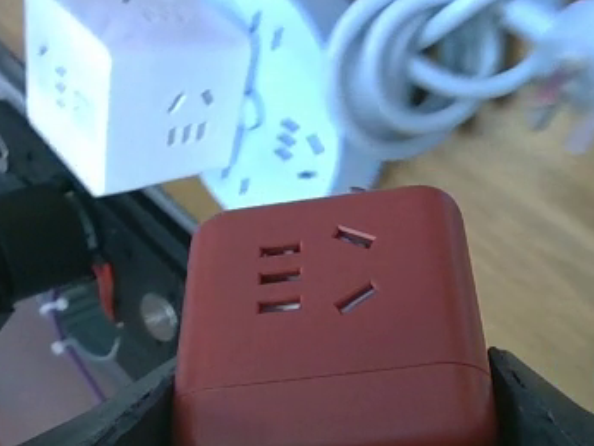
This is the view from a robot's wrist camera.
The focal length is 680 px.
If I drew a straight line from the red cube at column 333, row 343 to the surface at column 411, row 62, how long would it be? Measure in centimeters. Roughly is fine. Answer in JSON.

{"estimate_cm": 12}

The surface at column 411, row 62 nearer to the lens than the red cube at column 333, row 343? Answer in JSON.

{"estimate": false}

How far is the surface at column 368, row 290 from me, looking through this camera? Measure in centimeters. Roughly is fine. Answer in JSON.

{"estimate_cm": 12}

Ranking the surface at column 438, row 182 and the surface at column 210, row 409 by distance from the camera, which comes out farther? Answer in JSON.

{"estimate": "surface at column 438, row 182"}

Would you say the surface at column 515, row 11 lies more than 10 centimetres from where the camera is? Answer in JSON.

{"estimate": true}

